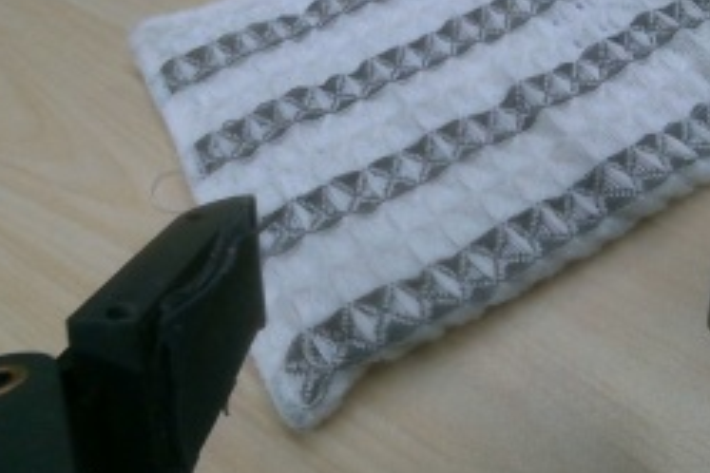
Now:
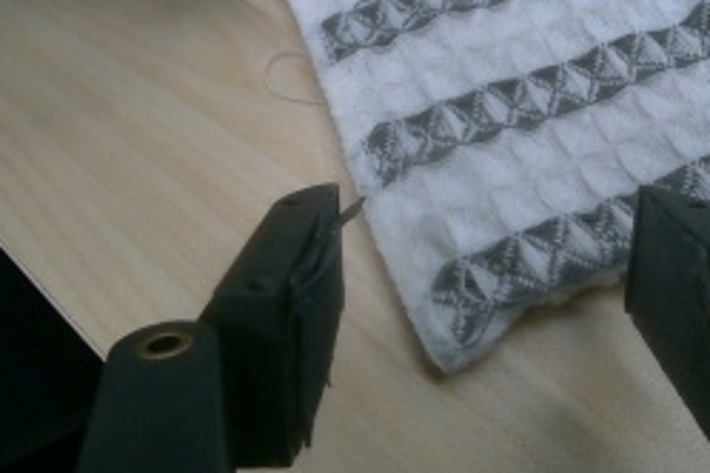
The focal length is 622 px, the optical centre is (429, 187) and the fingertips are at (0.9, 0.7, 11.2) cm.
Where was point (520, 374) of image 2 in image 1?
[365, 425]
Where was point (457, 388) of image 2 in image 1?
[314, 445]
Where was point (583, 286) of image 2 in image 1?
[409, 342]
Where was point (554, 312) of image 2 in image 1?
[394, 366]
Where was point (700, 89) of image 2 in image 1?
[513, 160]
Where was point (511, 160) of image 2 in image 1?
[351, 242]
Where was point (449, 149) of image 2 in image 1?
[298, 239]
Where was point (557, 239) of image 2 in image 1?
[384, 304]
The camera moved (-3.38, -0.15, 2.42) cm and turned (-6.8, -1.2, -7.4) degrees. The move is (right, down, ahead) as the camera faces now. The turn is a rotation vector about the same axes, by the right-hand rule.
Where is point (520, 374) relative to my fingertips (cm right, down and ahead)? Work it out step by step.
In image 1: (365, 425)
Lens distortion: small
Corrected for the turn = (365, 425) rotated by (6.8, 1.2, 7.4) degrees = (356, 335)
Shift in x = 356 - 520 = -164 px
Pixels from centre = 356 - 429 = -73 px
Depth = (focal length * move right - pixels from centre * move ahead) / shift = (622 * (-3.38) - (-73) * 2.42) / (-164) = (-2102.36 - (-176.66)) / (-164) = -1925.7 / (-164) = 11.7 cm
Right of the camera = (x - centre x) * depth / focal length = (520 - 429) * 11.7 / 622 = 1.7 cm
Down from the camera = (y - centre y) * depth / focal length = (374 - 187) * 11.7 / 622 = 3.5 cm
Offset = (right, down, depth) - fingertips = (1.7, 3.5, 11.7) - (0.9, 0.7, 11.2) = (0.8, 2.8, 0.5) cm
If I closed now, would that point be between the fingertips? no
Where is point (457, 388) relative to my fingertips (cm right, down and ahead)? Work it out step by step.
In image 1: (314, 445)
Lens distortion: small
Corrected for the turn = (314, 445) rotated by (6.8, 1.2, 7.4) degrees = (305, 346)
Shift in x = 305 - 457 = -152 px
Pixels from centre = 305 - 429 = -124 px
Depth = (focal length * move right - pixels from centre * move ahead) / shift = (622 * (-3.38) - (-124) * 2.42) / (-152) = (-2102.36 - (-300.08)) / (-152) = -1802.28 / (-152) = 11.9 cm
Right of the camera = (x - centre x) * depth / focal length = (457 - 429) * 11.9 / 622 = 0.5 cm
Down from the camera = (y - centre y) * depth / focal length = (388 - 187) * 11.9 / 622 = 3.8 cm
Offset = (right, down, depth) - fingertips = (0.5, 3.8, 11.9) - (0.9, 0.7, 11.2) = (-0.4, 3.1, 0.7) cm
If I closed now, would that point be between the fingertips? no
